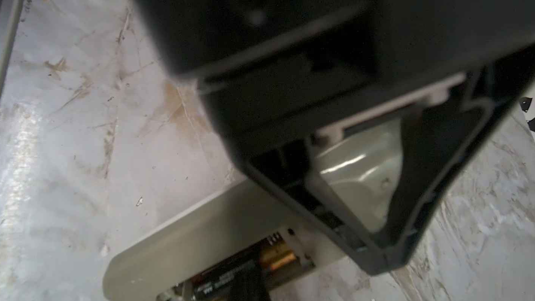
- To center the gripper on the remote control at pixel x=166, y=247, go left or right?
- Left for the remote control at pixel x=166, y=247.
